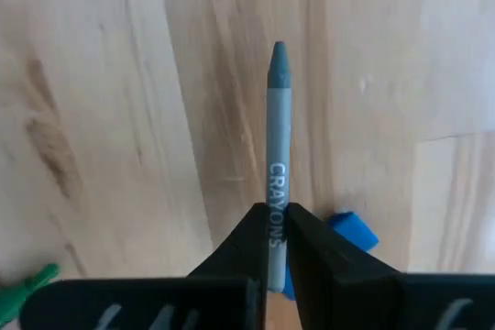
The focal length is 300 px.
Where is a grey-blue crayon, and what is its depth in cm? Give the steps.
Location: (279, 100)
Opposite edges: (279, 41), (279, 291)
Apparent span = 291 - 41 = 250 px
True span ~ 8.0 cm
Depth = focal length * true span / apparent span = 300 * 8.0 / 250 = 9.6 cm
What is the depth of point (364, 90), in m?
0.109
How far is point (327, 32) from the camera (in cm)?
10.1
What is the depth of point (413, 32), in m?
0.104
